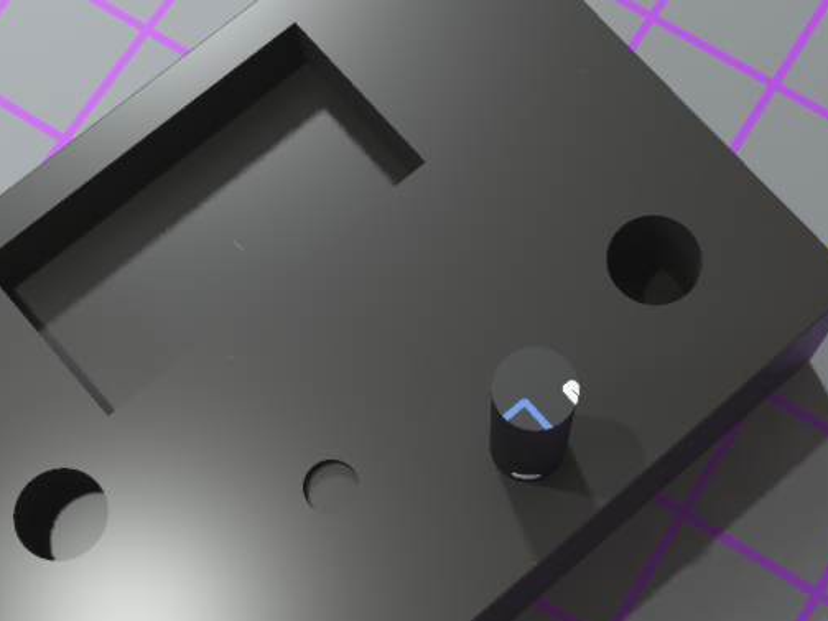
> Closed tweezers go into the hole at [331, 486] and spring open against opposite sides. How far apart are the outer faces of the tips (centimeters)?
1.2 cm
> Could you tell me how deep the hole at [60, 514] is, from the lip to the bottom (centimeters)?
2.0 cm
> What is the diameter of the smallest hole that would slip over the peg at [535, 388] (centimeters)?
1.7 cm
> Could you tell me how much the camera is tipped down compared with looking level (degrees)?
71 degrees
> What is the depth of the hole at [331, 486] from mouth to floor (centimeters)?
0.3 cm
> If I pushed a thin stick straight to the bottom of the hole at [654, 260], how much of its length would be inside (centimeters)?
3.2 cm
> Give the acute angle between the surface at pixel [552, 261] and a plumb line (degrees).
90 degrees
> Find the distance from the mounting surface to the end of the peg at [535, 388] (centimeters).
4.6 cm
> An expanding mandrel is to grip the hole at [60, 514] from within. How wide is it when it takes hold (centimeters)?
2.1 cm
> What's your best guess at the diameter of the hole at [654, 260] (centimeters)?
2.2 cm
